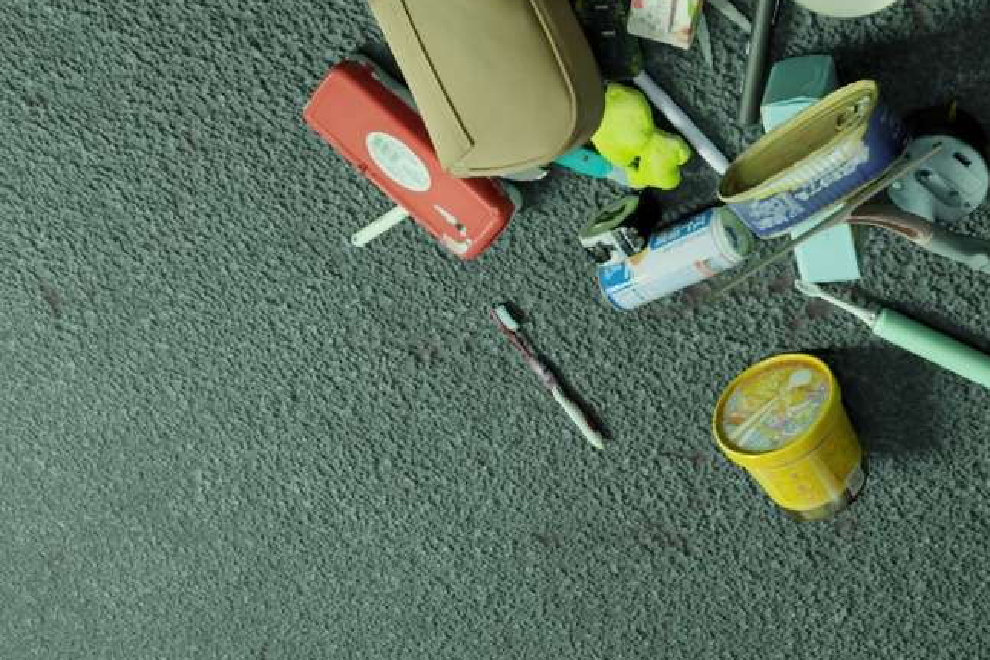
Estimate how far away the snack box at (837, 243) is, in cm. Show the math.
Opposite edges: (794, 56), (820, 284)
Actual span across the view ~ 18.4 cm
Span in pixels = sqrt((820 - 794)**2 + (284 - 56)**2) = 229 px
Focal length ~ 1410 px
Distance from the camera = focal length * actual span / span in pixels = 1410 * 18.4 / 229 = 113.3 cm
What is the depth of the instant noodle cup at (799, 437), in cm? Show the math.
Opposite edges: (738, 375), (857, 494)
Actual span across the view ~ 15.2 cm
Span in pixels = sqrt((857 - 738)**2 + (494 - 375)**2) = 168 px
Distance from the camera = focal length * actual span / span in pixels = 1410 * 15.2 / 168 = 127.6 cm
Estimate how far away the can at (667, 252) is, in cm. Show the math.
Opposite edges: (600, 290), (746, 227)
Actual span across the view ~ 13.8 cm
Span in pixels = sqrt((746 - 600)**2 + (290 - 227)**2) = 159 px
Distance from the camera = focal length * actual span / span in pixels = 1410 * 13.8 / 159 = 122.4 cm
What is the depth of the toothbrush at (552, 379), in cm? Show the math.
Opposite edges: (496, 304), (601, 450)
Actual span across the view ~ 17.2 cm
Span in pixels = sqrt((601 - 496)**2 + (450 - 304)**2) = 180 px
Distance from the camera = focal length * actual span / span in pixels = 1410 * 17.2 / 180 = 134.7 cm
